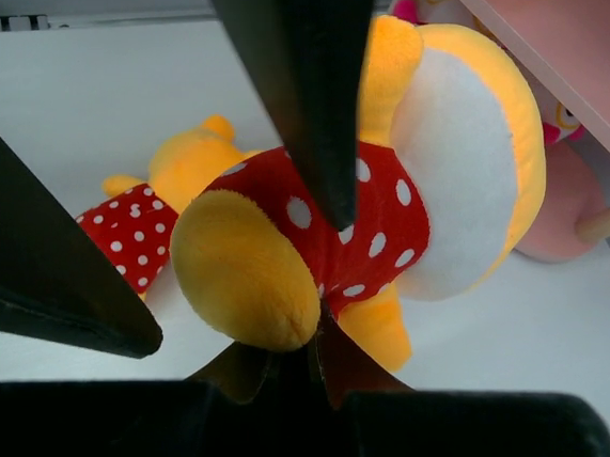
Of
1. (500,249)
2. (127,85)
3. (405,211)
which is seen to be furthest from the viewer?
(127,85)

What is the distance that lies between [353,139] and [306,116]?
1.2cm

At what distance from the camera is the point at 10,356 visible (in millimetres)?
350

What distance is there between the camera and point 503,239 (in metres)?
0.16

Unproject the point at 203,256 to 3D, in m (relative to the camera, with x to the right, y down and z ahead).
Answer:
(-0.022, 0.006, 0.091)

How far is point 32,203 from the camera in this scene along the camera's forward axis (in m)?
0.08

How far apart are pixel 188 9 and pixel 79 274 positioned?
0.56m

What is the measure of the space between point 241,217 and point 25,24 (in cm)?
56.2

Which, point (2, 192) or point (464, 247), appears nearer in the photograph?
point (2, 192)

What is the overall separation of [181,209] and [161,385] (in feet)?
1.13

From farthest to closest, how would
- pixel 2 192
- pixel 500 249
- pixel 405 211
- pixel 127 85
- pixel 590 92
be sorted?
1. pixel 127 85
2. pixel 590 92
3. pixel 500 249
4. pixel 405 211
5. pixel 2 192

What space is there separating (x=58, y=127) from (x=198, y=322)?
0.834 ft

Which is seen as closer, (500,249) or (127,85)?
(500,249)

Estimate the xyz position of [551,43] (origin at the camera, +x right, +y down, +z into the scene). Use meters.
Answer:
(0.213, -0.160, 0.359)

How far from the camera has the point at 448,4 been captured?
487 mm

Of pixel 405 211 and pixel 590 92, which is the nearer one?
pixel 405 211

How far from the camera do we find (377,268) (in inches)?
5.55

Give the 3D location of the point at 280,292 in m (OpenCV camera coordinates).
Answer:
(-0.005, 0.013, 0.088)

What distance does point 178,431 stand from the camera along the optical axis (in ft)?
0.10

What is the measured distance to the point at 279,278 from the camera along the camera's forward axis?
0.09 metres

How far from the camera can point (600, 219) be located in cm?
46.7

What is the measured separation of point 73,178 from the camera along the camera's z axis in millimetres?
421

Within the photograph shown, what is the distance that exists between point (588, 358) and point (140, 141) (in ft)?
1.83
